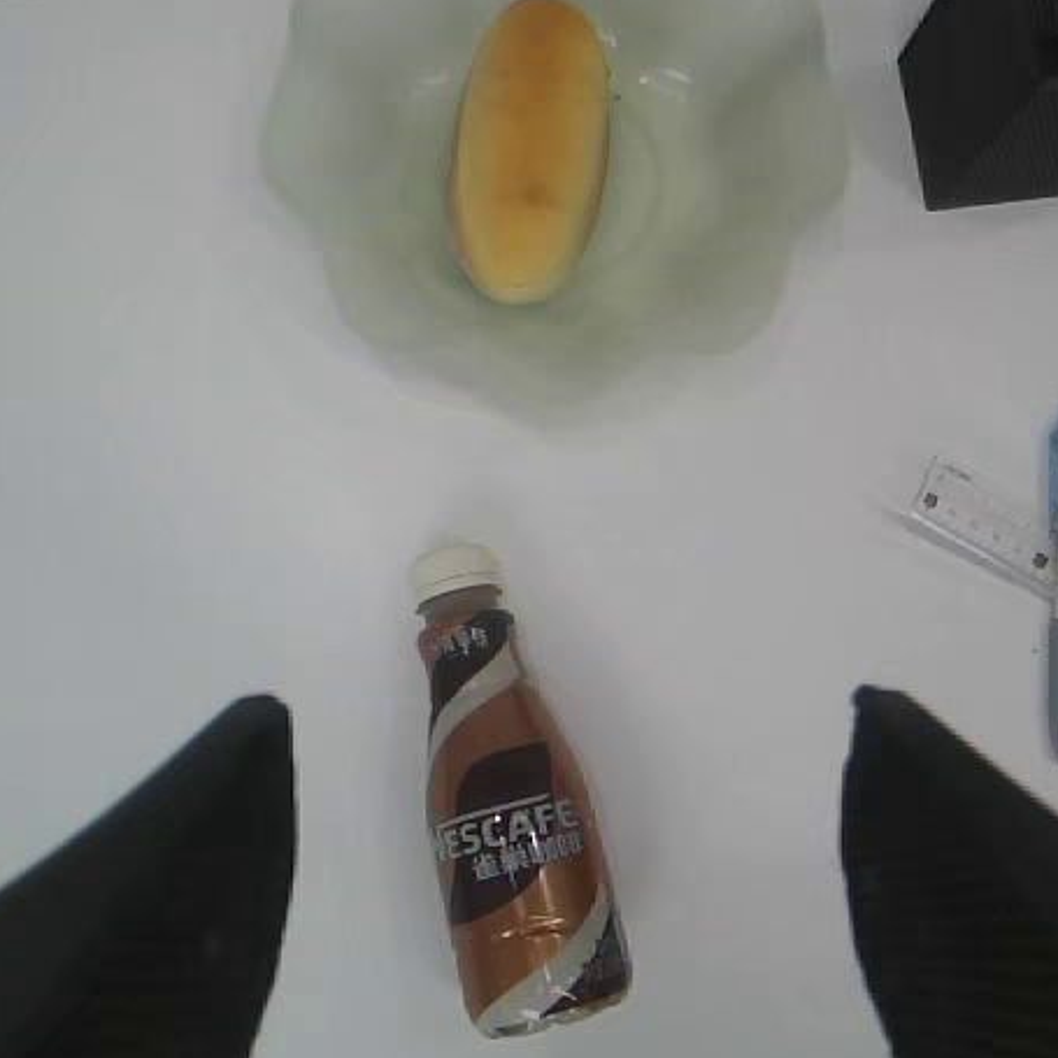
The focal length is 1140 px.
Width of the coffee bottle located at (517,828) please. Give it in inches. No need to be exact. 2
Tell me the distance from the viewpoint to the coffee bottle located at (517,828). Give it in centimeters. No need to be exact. 38
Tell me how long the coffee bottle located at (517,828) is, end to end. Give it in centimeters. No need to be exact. 16
